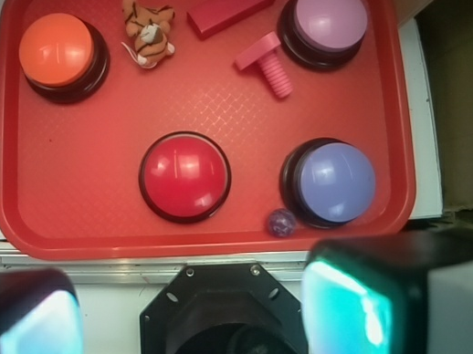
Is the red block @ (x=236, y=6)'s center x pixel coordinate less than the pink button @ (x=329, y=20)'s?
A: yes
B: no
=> A
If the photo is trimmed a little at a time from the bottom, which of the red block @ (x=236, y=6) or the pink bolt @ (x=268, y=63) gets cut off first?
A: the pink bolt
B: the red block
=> A
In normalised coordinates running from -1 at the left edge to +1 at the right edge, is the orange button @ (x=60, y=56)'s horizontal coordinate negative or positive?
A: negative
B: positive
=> A
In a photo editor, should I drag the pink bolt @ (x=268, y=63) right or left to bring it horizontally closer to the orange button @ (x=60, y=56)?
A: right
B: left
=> B
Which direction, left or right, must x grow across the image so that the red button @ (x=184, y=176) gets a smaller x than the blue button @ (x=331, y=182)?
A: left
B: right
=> B
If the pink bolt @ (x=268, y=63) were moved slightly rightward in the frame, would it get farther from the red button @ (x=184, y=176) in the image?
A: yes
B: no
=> A
